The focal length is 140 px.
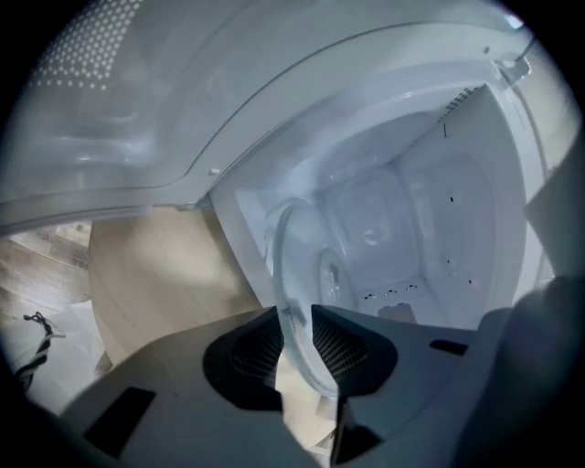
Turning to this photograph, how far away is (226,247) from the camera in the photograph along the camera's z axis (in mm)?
120

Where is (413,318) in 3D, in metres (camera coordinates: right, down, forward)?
(0.217, 0.151, 0.183)

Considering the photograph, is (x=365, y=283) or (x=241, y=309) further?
(x=365, y=283)

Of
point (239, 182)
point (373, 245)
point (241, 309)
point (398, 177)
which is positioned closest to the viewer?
point (239, 182)

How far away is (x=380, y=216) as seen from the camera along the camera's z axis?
27.4 centimetres

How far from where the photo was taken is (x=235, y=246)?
99mm

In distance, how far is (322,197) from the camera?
0.29 m

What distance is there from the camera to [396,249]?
0.28 m

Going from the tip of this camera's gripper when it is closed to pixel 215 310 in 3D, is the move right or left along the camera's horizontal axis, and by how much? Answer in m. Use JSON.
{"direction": "left", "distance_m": 0.074}

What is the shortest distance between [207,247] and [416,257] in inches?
14.93

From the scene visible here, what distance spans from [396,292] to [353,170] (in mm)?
284

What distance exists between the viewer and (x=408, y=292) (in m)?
0.24

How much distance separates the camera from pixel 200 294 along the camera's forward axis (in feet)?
0.30

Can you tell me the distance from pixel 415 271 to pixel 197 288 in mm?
400

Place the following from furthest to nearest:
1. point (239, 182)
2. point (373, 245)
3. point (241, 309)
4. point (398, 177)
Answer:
1. point (373, 245)
2. point (398, 177)
3. point (241, 309)
4. point (239, 182)

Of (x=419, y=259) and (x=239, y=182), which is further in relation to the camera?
(x=419, y=259)

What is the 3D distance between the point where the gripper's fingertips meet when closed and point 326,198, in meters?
0.24

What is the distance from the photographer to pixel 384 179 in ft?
0.82

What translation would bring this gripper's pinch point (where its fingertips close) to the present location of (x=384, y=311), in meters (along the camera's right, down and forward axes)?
(0.177, 0.102, 0.126)

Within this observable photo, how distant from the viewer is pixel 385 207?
0.27 metres

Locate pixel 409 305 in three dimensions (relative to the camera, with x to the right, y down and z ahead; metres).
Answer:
(0.230, 0.140, 0.213)

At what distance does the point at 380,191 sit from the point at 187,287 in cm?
34.6

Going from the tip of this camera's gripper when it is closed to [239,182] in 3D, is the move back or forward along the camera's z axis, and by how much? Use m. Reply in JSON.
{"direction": "back", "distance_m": 0.026}

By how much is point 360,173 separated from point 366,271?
0.23 meters

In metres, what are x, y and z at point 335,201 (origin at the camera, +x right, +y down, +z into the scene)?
(0.093, -0.079, 0.302)

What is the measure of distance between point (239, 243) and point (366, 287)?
0.33 meters

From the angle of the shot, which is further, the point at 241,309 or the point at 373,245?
the point at 373,245
